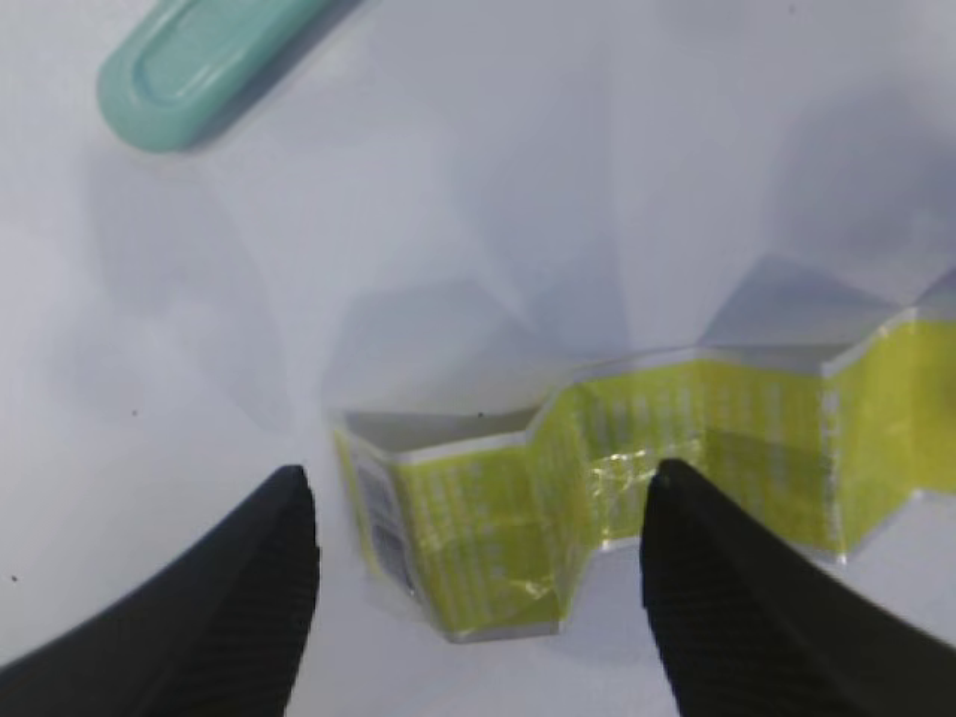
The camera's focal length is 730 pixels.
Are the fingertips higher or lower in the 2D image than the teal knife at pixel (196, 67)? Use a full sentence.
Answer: The fingertips are lower in the 2D image.
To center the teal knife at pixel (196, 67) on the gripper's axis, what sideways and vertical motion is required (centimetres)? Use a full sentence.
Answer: The gripper should go 4.0 centimetres to the left and 6.4 centimetres up.
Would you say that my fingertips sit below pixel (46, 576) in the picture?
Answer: No.
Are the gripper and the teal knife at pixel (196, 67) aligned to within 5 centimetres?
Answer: no
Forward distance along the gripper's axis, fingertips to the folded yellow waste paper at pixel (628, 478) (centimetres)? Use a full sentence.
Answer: Along the tool axis, the folded yellow waste paper at pixel (628, 478) sits beyond the tool tip by 1.0 centimetres.
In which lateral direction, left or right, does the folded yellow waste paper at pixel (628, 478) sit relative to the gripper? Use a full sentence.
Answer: In the photo, the folded yellow waste paper at pixel (628, 478) is found to the right of the gripper.
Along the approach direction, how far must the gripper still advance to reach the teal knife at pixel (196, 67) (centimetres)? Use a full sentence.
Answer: The approach-axis offset between the TCP and the teal knife at pixel (196, 67) is 1.4 centimetres.
